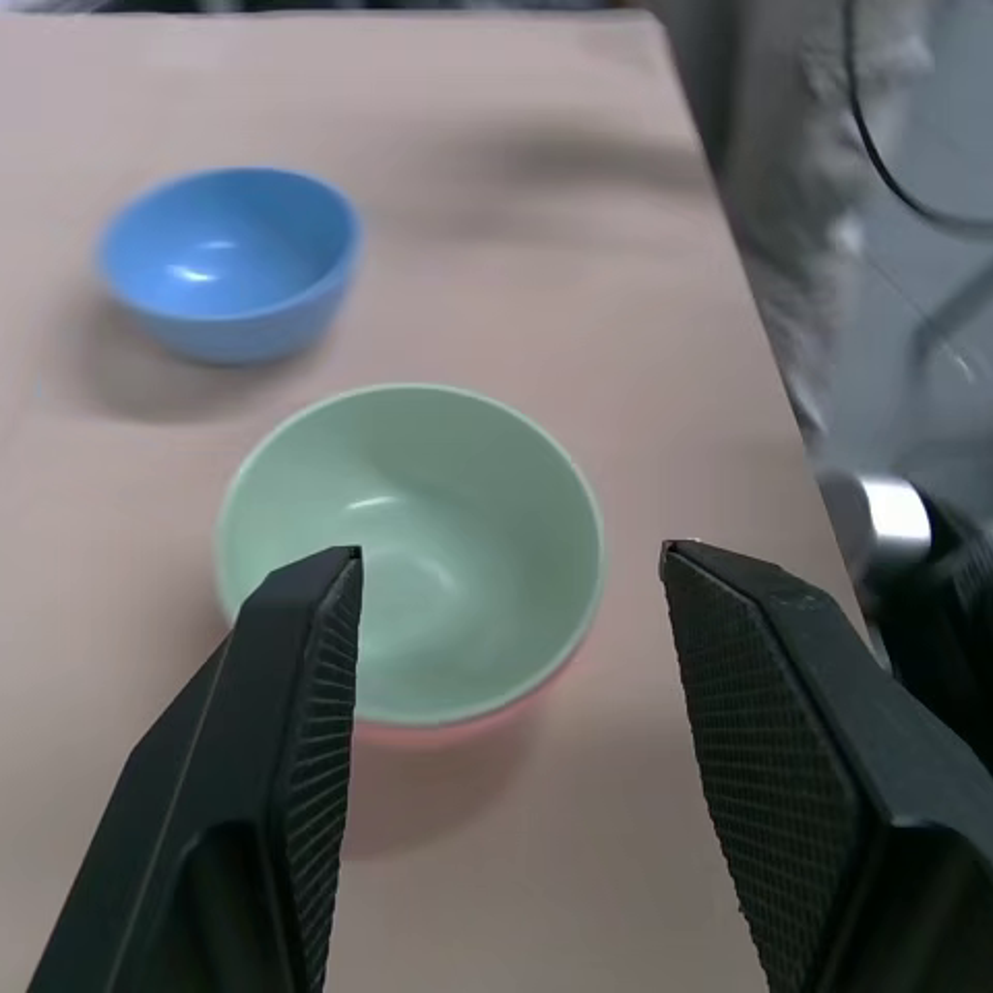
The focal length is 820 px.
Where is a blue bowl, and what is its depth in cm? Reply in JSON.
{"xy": [228, 263], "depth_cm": 44.8}
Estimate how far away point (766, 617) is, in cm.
7.5
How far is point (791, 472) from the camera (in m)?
0.387
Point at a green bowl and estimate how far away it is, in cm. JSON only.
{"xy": [472, 518], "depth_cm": 32.8}
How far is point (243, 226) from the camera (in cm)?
45.2
